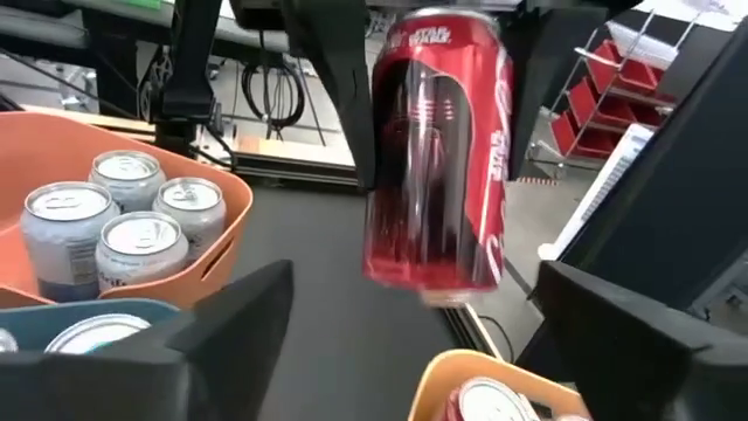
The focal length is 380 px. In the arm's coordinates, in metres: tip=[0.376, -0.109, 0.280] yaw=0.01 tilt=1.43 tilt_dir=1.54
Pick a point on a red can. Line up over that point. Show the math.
Red can: at (438, 158)
Going straight down, the gripper lands: below the image
Gap right in the image ≈ 0.009 m
Gap up in the image ≈ 0.058 m
Image right, in the arm's axes = (cos(yaw), sin(yaw)) = (cos(0.01), sin(0.01)) = (1.000, 0.010)
Image up, in the arm's axes = (-sin(yaw), cos(yaw)) = (-0.010, 1.000)
Move = gap right × image right + gap up × image up = 0.009 × (1.000, 0.010) + 0.058 × (-0.010, 1.000) = (0.008, 0.058) m
New position = tip + move = (0.376, -0.109) + (0.008, 0.058) = (0.384, -0.051) m
Distance to move = √(0.008² + 0.058²) = 0.059 m
Lined up before moving (within 0.02 m)? 0.059 ≥ 0.02, so no
